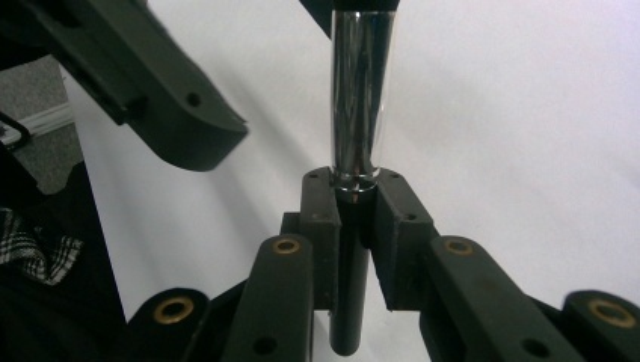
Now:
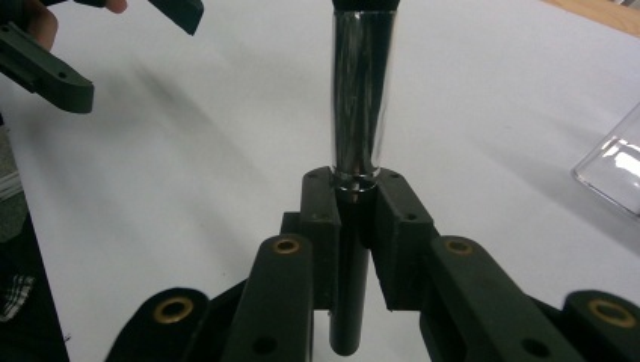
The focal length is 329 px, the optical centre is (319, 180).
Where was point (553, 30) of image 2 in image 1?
out of view
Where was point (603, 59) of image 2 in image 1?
out of view
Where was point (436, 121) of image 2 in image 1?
[562, 129]
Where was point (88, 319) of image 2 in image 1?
hidden
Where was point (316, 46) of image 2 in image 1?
[413, 16]
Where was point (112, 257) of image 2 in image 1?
[180, 245]
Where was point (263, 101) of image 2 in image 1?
hidden
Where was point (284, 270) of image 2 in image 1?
on the gripper
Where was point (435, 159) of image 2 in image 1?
[562, 176]
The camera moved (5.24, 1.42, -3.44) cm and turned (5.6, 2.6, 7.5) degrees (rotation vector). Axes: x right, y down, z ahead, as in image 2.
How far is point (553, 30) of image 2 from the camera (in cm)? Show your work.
Same point in image 1: out of view, so can't triangulate
Estimated depth: about 31.9 cm
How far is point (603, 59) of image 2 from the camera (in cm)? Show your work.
Same point in image 1: out of view, so can't triangulate
Estimated depth: about 29.1 cm
